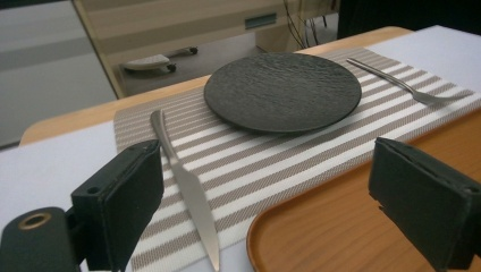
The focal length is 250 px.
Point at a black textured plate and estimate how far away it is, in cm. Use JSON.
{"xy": [276, 92], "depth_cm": 34.8}
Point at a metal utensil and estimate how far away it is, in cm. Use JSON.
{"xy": [191, 188], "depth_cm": 23.8}
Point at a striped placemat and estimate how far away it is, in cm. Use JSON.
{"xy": [254, 168], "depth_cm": 25.2}
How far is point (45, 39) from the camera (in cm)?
103.7
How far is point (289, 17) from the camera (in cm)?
150.7
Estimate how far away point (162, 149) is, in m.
0.285
